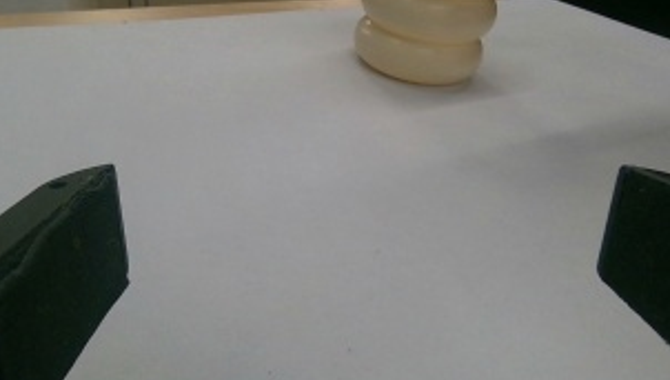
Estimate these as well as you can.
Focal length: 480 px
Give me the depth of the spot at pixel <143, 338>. approx. 16.4 cm
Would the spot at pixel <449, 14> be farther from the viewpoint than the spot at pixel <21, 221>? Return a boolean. true
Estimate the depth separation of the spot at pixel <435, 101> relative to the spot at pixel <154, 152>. approx. 10.4 cm
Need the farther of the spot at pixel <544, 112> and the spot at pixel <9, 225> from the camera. the spot at pixel <544, 112>
